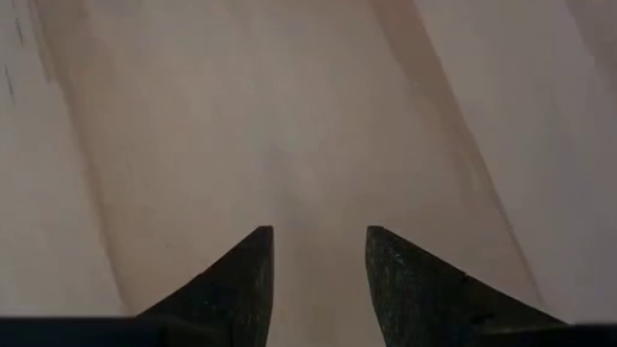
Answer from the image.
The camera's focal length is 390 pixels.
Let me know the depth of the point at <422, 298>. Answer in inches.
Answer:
2.9 in
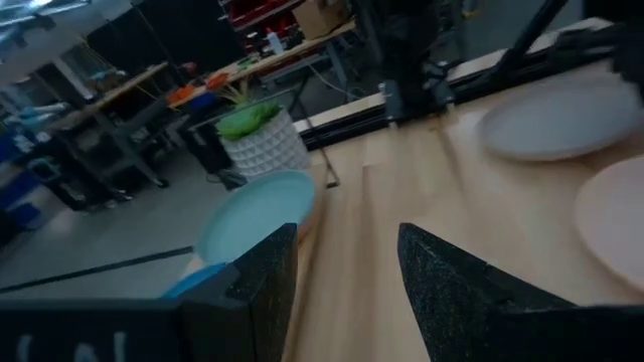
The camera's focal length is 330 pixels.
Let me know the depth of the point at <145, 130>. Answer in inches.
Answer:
156.8 in
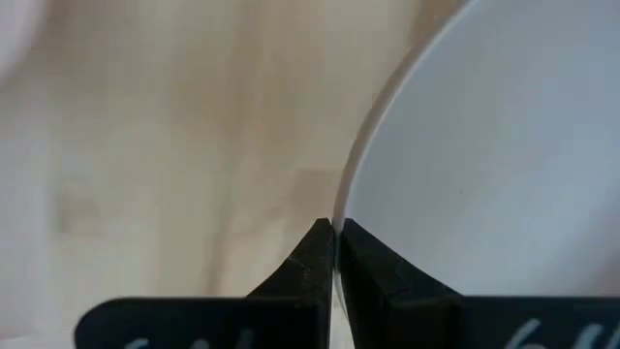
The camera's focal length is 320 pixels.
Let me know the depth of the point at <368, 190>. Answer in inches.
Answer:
4.6 in
